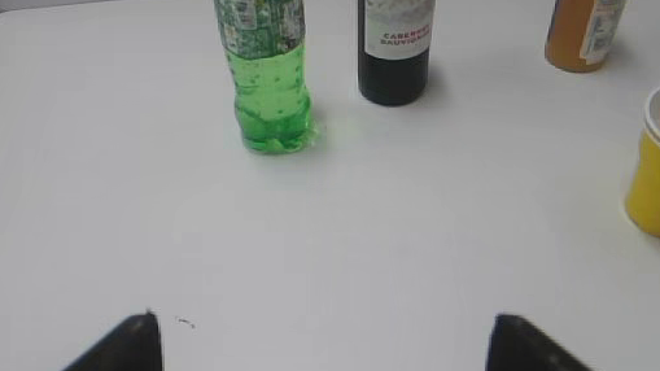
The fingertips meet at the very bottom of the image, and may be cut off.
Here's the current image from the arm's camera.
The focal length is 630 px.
**Question:** Tell me how far into the scene the wine bottle sits, measured from the camera.
a. 10.4 inches
b. 31.7 inches
c. 18.1 inches
d. 5.9 inches
**Answer:** c. 18.1 inches

**Question:** How far must the end effector travel sideways and vertically to aim directly at the wine bottle?
a. right 2.3 inches, up 1.6 inches
b. right 2.3 inches, down 1.6 inches
c. left 2.3 inches, up 1.6 inches
d. left 2.3 inches, down 1.6 inches
**Answer:** a. right 2.3 inches, up 1.6 inches

